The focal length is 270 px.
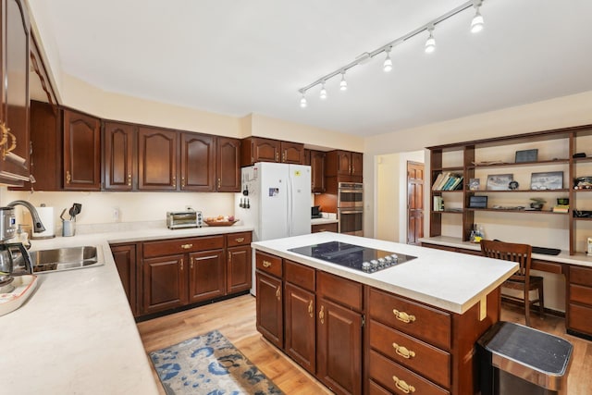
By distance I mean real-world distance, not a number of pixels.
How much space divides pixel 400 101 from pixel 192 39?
2.36 m

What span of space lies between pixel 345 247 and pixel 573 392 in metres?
1.84

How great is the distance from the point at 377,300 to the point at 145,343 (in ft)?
7.37

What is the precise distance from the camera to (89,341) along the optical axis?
0.86 meters

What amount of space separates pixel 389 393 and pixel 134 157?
10.8 feet

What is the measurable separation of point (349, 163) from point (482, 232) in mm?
2317

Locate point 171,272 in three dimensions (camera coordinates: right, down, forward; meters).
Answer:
(-1.41, 0.85, 3.05)

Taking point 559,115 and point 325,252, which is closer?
point 325,252

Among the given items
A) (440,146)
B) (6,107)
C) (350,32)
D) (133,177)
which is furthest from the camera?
(440,146)

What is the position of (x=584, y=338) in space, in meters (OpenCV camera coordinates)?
(2.80, 1.36, 2.61)

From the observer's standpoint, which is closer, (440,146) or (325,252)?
(325,252)

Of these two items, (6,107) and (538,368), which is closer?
(6,107)

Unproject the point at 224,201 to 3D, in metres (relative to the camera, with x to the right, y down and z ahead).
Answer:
(-1.08, 0.06, 4.06)

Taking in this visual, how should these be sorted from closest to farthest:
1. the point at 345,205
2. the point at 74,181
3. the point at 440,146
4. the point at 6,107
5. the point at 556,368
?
the point at 6,107 < the point at 556,368 < the point at 74,181 < the point at 440,146 < the point at 345,205

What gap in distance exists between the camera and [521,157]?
3.27 m

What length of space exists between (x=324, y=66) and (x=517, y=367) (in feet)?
7.73

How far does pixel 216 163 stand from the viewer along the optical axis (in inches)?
145

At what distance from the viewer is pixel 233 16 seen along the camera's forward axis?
1714mm

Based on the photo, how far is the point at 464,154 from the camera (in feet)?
12.1

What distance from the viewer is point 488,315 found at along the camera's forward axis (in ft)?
4.95

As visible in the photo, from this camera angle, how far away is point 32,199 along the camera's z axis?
107 inches

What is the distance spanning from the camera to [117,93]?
3029 mm

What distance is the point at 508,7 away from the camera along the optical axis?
1604 millimetres
